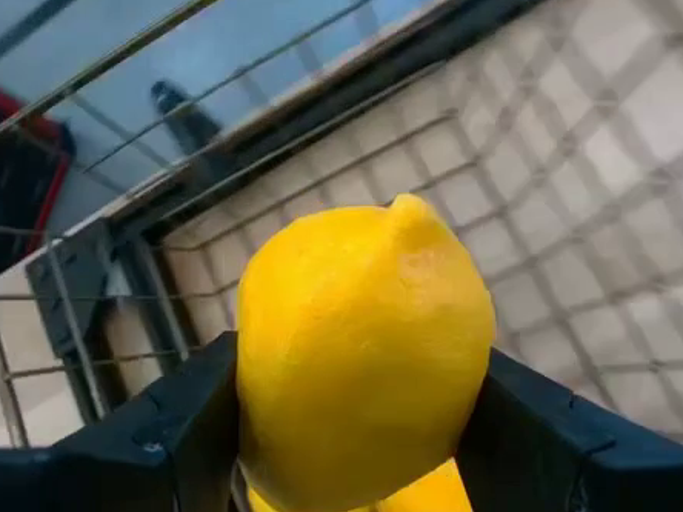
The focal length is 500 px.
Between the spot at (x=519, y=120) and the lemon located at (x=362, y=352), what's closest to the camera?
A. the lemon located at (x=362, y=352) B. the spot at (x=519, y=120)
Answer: A.
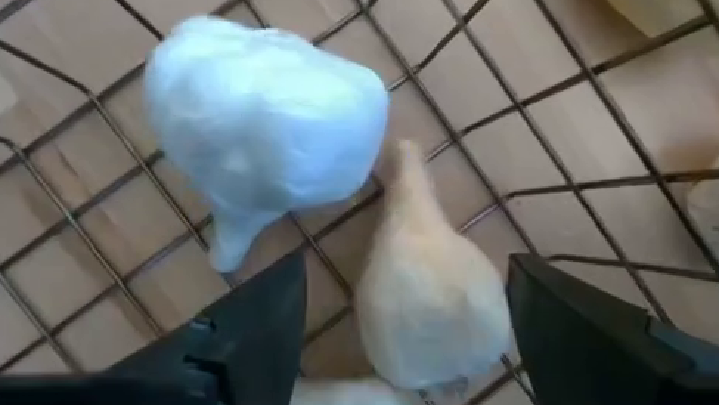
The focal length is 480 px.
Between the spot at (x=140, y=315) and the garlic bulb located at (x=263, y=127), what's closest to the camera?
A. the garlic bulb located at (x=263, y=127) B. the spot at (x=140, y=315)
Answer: A.
